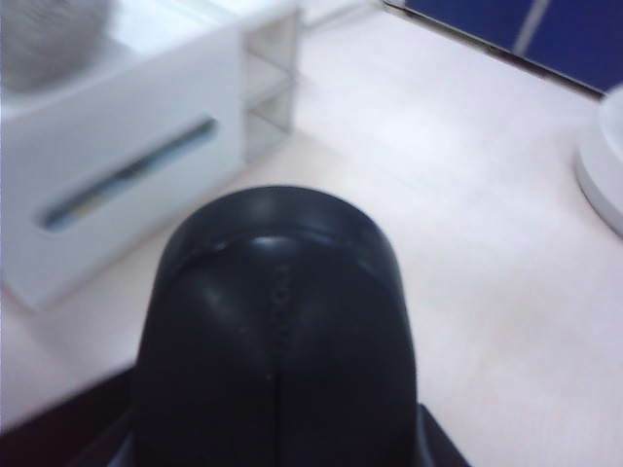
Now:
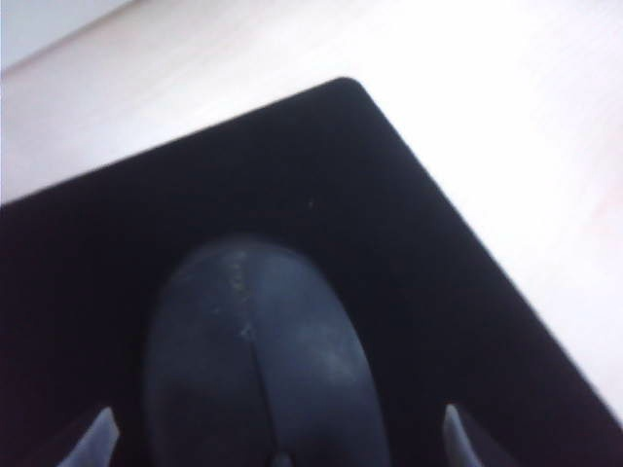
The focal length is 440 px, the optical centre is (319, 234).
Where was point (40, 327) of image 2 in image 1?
out of view
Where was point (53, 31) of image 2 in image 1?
[88, 266]
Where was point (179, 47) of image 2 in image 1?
hidden
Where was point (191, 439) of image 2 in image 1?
out of view
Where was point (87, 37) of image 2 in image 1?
[113, 268]
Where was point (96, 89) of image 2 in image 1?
[121, 309]
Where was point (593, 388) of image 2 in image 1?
out of view
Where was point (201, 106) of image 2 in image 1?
hidden
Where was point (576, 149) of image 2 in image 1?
[467, 320]
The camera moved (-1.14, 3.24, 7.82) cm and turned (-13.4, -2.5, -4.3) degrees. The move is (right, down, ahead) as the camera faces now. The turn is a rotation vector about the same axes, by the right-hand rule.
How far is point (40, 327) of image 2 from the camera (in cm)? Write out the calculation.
Match in image 1: out of view, so can't triangulate
Depth ≈ 14.0 cm
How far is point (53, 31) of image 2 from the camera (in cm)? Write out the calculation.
Match in image 1: (88, 266)
Lens distortion: small
Corrected for the turn = (88, 266) rotated by (13.4, 2.5, 4.3) degrees = (111, 146)
Parallax in y = 146 − 31 = 115 px
Pixels from centre = 146 − 234 = -88 px
Depth = (focal length × move down − pixels from centre × move ahead) ÷ parallax = (440 × 3.24 − (-88) × 7.82) ÷ 115 = (1425.6 − (-688.16)) ÷ 115 = 2113.76 ÷ 115 = 18.4 cm
